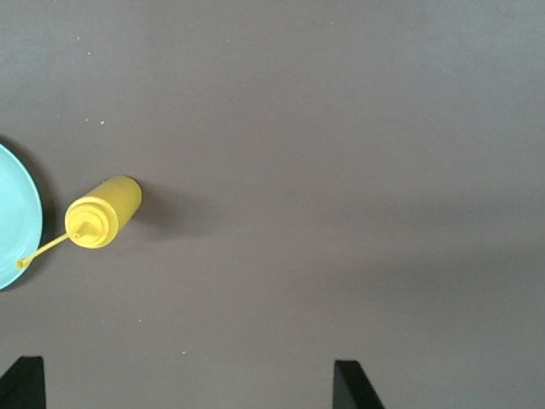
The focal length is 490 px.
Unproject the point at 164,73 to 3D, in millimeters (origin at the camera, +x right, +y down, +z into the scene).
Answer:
(-120, -146, 535)

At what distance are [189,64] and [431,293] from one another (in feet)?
1.284

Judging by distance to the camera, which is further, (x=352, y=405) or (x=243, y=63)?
(x=243, y=63)

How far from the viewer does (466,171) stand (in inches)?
22.98

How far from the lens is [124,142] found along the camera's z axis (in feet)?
1.793

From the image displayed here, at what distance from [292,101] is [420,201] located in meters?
0.189

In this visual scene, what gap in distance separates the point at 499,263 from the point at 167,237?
15.52 inches

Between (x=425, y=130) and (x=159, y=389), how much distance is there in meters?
0.447

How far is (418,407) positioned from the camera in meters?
0.642

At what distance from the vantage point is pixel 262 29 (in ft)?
1.752

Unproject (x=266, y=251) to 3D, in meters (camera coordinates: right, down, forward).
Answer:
(-0.008, 0.055, 0.586)

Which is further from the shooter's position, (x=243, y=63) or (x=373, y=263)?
(x=373, y=263)

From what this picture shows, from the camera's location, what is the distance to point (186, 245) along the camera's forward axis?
1.892 feet

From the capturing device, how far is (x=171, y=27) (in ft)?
1.724

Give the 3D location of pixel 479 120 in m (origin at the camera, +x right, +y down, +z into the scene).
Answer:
(0.231, -0.095, 0.573)

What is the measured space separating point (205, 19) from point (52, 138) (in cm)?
21.8

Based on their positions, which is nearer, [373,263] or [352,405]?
[352,405]

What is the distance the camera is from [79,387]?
0.606 m

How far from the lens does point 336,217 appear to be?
22.97 inches

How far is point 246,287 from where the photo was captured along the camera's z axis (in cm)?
59.3

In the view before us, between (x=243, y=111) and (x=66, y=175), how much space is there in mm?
217

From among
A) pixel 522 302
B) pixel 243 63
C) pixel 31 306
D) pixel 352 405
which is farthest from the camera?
pixel 522 302

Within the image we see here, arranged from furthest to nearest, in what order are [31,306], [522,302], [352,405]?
1. [522,302]
2. [31,306]
3. [352,405]
